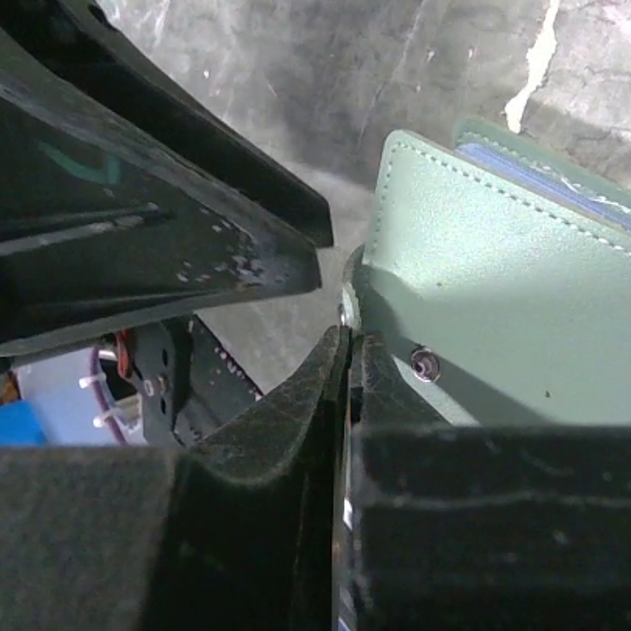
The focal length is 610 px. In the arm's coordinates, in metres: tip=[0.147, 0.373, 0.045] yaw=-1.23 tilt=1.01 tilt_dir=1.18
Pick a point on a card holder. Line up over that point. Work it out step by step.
Card holder: pixel (532, 293)
Spot straight below the gripper: (387, 329)
Gap right in the image ≈ 0.038 m
Gap up in the image ≈ 0.018 m
Image right, in the arm's axes = (cos(yaw), sin(yaw)) = (cos(-1.23), sin(-1.23)) = (0.334, -0.942)
Image up, in the arm's axes = (-sin(yaw), cos(yaw)) = (0.942, 0.334)
Move = gap right × image right + gap up × image up = 0.038 × (0.334, -0.942) + 0.018 × (0.942, 0.334) = (0.030, -0.030) m
New position = tip + move = (0.147, 0.373) + (0.030, -0.030) = (0.177, 0.343) m
Length of the move = √(0.030² + (-0.030)²) = 0.042 m
Already lined up (within 0.02 m)? 0.042 ≥ 0.02, so no
